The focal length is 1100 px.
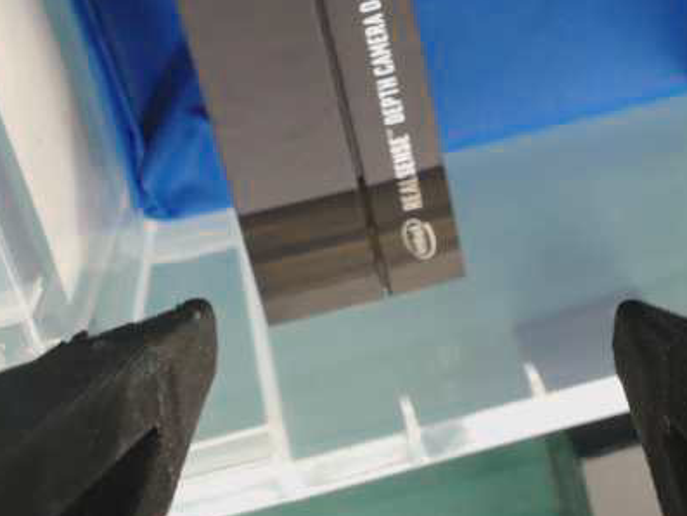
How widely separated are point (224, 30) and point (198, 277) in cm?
11.1

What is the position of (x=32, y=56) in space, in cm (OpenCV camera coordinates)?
(-7.4, -4.8, 26.6)

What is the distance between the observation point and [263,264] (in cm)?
27.6

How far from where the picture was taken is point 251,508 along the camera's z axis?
245 millimetres

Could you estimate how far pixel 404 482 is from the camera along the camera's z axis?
1.504ft

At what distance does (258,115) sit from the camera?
0.859ft

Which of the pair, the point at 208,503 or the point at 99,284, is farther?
the point at 99,284

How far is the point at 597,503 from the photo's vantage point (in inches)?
14.52

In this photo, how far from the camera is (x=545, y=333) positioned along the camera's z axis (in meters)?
0.274

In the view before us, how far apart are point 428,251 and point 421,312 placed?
0.021 metres

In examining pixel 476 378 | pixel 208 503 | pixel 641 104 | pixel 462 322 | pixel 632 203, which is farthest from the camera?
pixel 641 104

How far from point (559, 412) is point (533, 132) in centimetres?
14.1

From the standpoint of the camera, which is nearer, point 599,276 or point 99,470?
point 99,470

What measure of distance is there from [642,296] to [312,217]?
3.41 inches

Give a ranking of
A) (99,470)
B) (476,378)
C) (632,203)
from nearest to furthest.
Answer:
(99,470)
(476,378)
(632,203)

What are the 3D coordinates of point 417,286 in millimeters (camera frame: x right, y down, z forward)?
(19, 7, 284)

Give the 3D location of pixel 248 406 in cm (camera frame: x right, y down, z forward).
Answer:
(-2.3, 3.6, 26.8)

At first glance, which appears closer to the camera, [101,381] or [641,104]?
[101,381]

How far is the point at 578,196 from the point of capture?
1.084 feet

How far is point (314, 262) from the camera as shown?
10.95 inches

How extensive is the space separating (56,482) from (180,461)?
0.044m

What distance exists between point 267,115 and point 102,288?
6.8 centimetres

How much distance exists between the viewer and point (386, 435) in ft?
0.815
